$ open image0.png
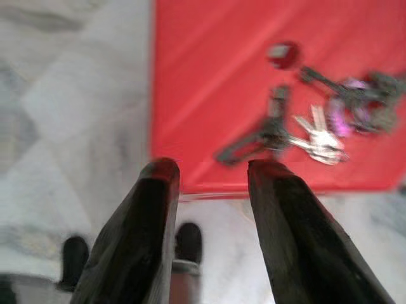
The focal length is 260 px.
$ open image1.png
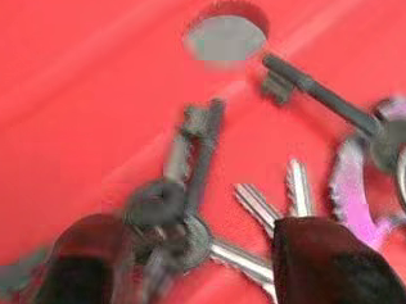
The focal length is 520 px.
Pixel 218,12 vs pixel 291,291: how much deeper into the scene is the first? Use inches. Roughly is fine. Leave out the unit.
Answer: 4
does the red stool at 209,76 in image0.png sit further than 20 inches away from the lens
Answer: no
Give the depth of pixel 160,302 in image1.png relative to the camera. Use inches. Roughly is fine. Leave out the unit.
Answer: 6
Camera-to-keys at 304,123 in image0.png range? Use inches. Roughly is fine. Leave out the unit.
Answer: 9
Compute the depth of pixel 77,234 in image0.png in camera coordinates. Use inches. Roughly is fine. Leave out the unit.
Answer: 26
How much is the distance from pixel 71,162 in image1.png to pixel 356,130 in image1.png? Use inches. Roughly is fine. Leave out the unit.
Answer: 4
